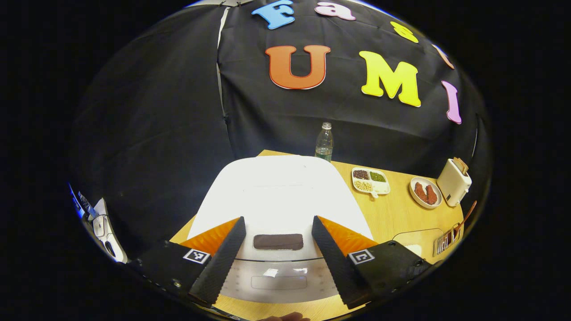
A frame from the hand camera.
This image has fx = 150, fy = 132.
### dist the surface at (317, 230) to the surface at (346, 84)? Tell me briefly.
Around 65.6cm, point to point.

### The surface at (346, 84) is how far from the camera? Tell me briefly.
The surface at (346, 84) sits about 50.4cm away.

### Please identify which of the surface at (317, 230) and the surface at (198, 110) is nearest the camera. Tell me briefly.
It's the surface at (317, 230).

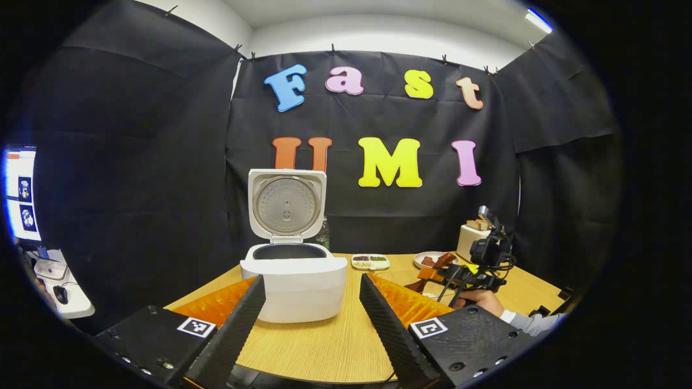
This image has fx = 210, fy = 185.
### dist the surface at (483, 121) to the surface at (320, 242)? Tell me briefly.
Around 115.2cm, point to point.

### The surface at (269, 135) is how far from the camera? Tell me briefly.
The surface at (269, 135) sits about 102.1cm away.

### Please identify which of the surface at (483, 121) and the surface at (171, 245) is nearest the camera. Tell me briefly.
It's the surface at (171, 245).

